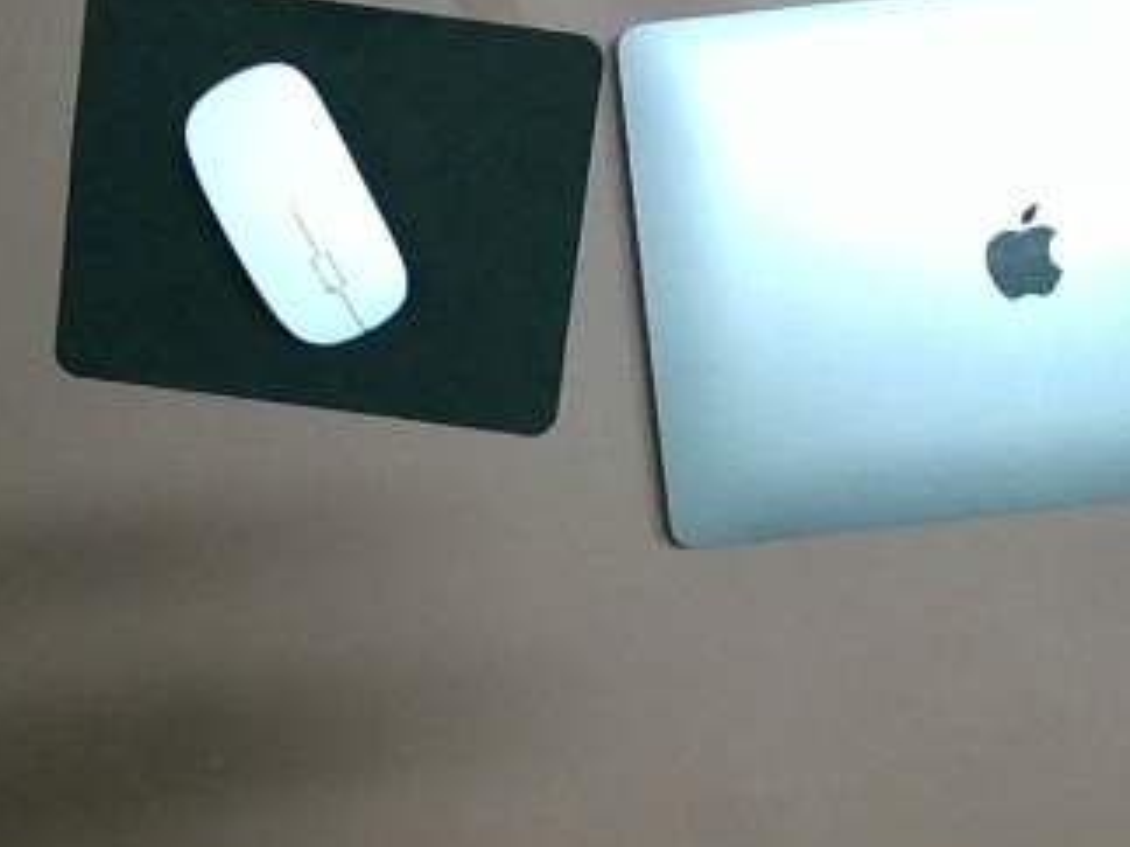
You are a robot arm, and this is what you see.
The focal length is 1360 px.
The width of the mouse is 2 inches.
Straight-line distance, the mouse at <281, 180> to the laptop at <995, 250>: 11 inches.
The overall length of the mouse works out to 4 inches.
